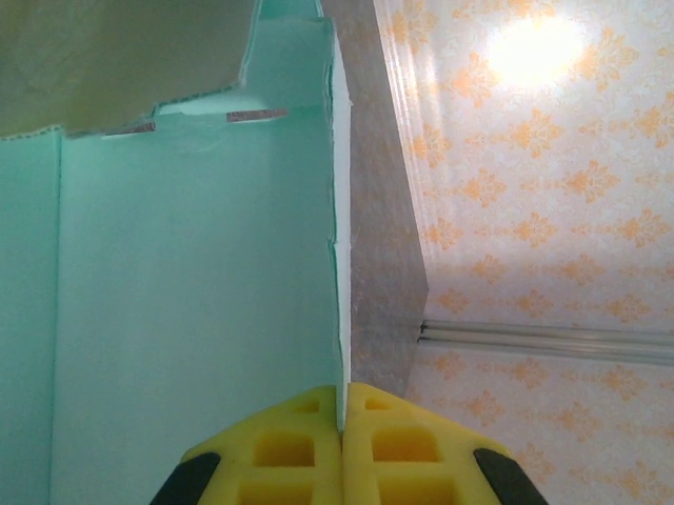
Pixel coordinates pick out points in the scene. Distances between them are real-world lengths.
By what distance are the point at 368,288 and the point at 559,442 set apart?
369mm

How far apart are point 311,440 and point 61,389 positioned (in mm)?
103

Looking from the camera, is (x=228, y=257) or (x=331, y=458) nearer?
(x=331, y=458)

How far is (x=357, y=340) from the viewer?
390 millimetres

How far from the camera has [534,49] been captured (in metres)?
0.42

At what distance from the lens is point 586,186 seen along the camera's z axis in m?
0.50

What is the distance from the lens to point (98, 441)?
0.13 meters

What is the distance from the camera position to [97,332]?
13.1 centimetres

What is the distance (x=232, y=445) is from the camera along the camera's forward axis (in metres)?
0.07

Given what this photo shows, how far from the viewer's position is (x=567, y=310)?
630mm

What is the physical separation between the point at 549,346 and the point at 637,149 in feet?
1.07

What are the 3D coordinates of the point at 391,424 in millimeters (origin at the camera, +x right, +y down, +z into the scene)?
(9, 31, 71)

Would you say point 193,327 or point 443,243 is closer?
point 193,327

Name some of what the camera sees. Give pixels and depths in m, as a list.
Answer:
- upright mint panel (191,296): 0.131 m

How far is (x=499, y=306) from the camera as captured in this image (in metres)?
0.67

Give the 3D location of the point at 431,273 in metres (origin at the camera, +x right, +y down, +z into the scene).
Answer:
(0.145, 0.039, 0.666)

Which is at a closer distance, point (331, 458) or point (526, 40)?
point (331, 458)

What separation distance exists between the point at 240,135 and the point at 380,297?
34.6cm
